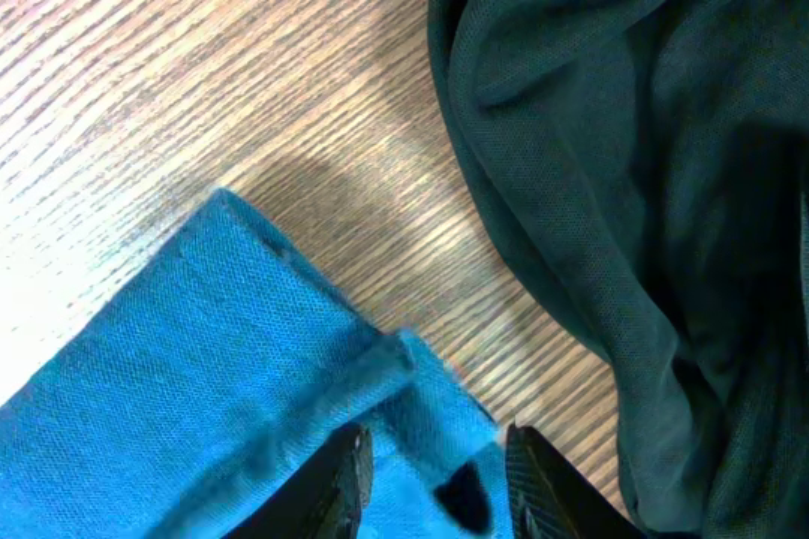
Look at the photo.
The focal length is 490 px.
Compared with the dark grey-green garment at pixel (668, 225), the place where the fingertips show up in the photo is lower.
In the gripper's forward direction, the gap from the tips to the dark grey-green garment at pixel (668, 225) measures 7.6 centimeters.
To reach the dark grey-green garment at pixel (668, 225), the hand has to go right.
